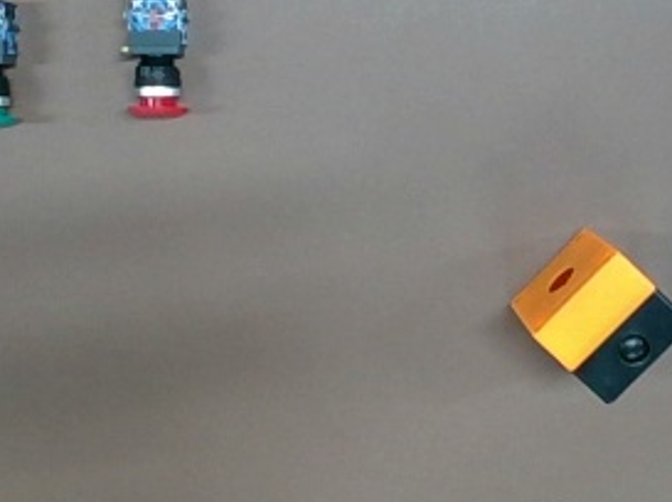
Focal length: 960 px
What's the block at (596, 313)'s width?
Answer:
approx. 8.6 cm
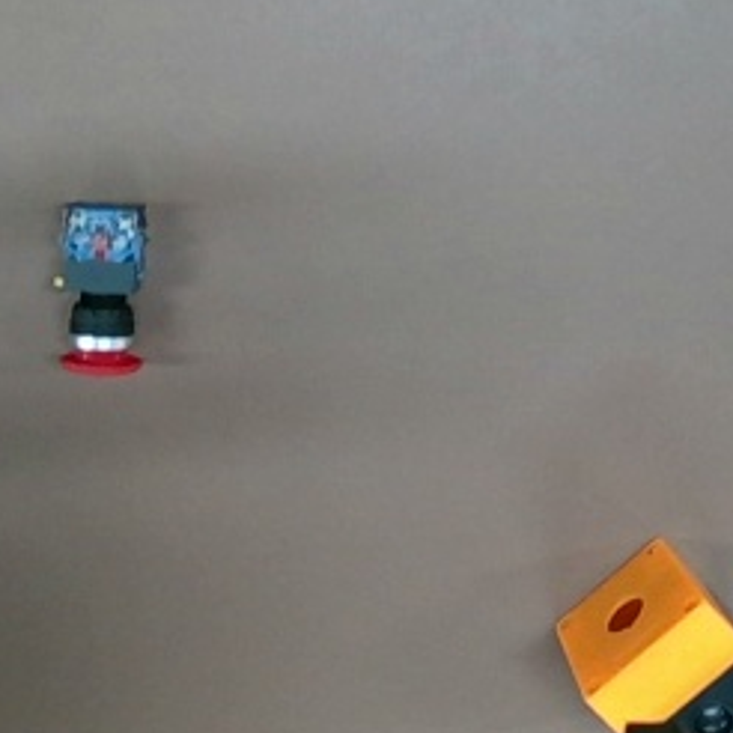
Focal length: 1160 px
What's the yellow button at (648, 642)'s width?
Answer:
approx. 7.3 cm
